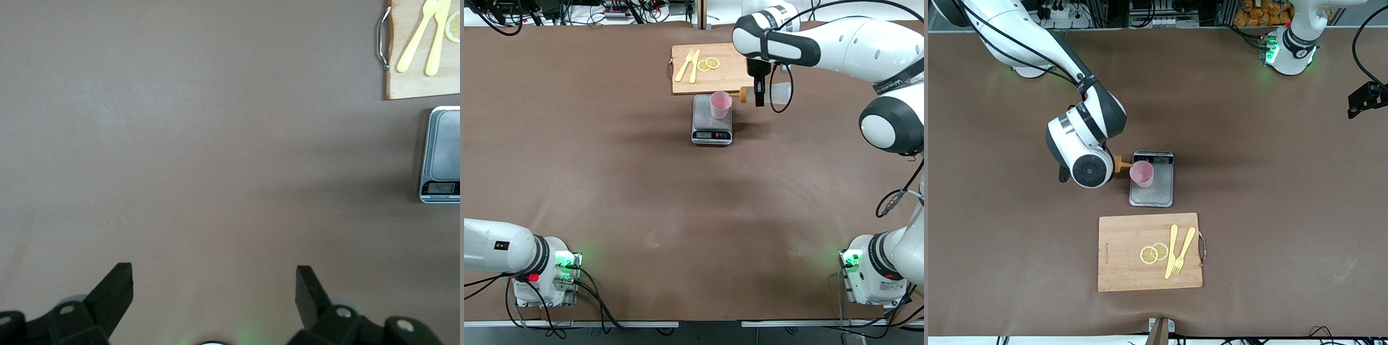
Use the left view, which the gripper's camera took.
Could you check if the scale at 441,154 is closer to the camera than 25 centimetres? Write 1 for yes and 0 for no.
0
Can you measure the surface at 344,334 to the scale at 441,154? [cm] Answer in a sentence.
The actual distance between the surface at 344,334 and the scale at 441,154 is close to 60.9 centimetres.
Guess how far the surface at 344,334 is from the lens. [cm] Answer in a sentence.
The depth of the surface at 344,334 is 9.7 centimetres.
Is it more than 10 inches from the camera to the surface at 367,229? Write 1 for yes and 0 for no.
1
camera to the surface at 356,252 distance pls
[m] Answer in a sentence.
The surface at 356,252 has a depth from the camera of 0.644 metres.
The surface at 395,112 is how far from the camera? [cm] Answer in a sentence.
Looking through the camera, the surface at 395,112 is about 58.0 centimetres away.
